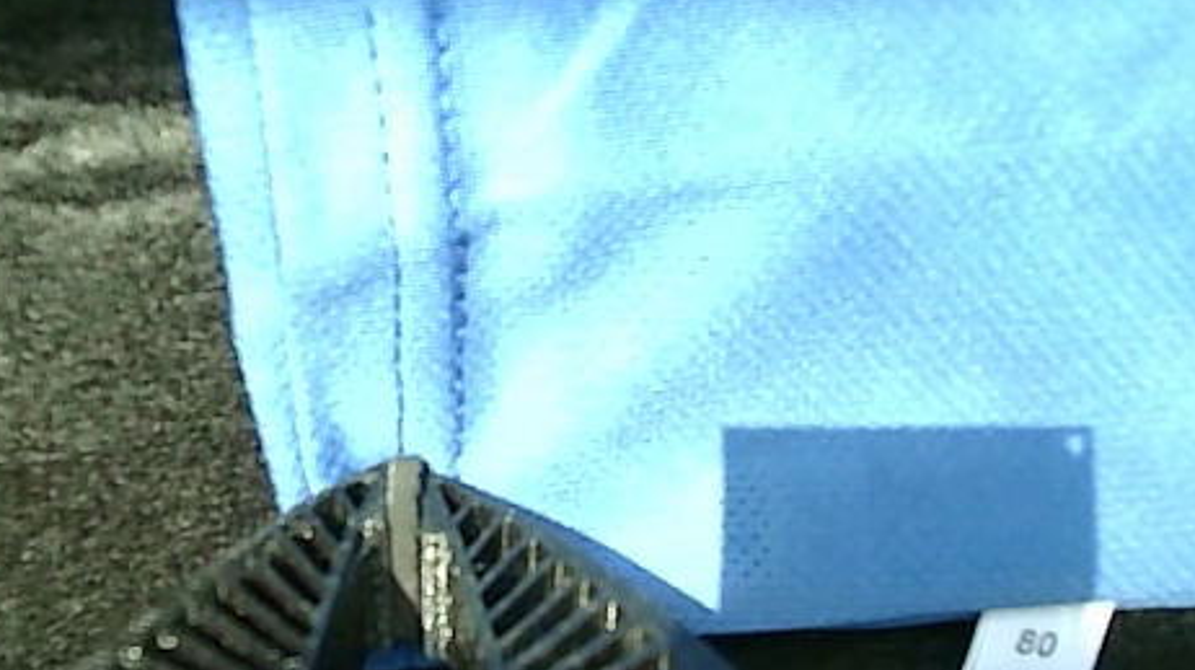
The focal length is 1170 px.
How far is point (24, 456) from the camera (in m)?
0.14
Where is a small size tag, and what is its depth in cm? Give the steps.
Position in the image: (1033, 663)
Opposite edges: (965, 654), (1094, 662)
Span in the image = sqrt((1094 - 965)**2 + (662 - 654)**2) = 129 px
Physical span ~ 1.6 cm
Distance = focal length * physical span / span in the image = 1170 * 1.6 / 129 = 14.5 cm
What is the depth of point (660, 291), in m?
0.13
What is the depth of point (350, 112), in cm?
12.3
